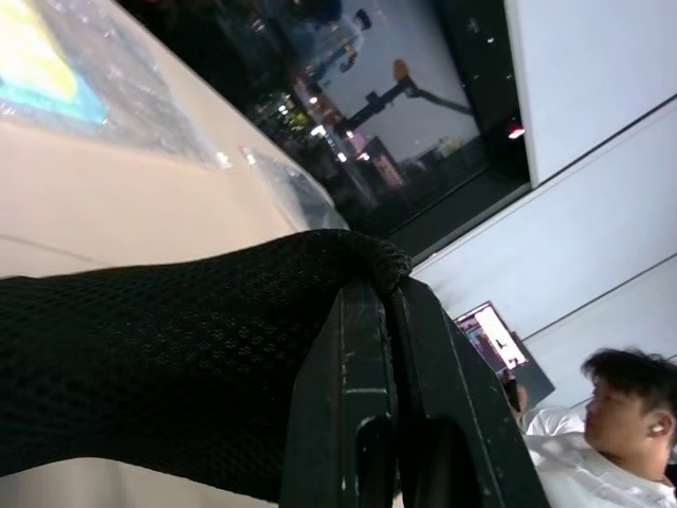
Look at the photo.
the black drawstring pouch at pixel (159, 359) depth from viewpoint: 9.3 cm
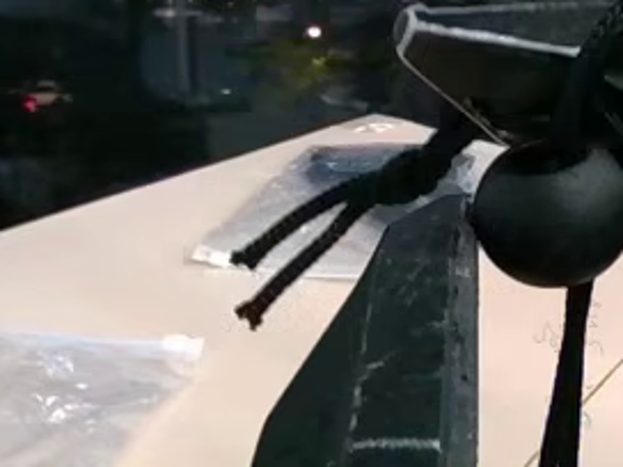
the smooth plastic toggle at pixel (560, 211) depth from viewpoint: 8.7 cm
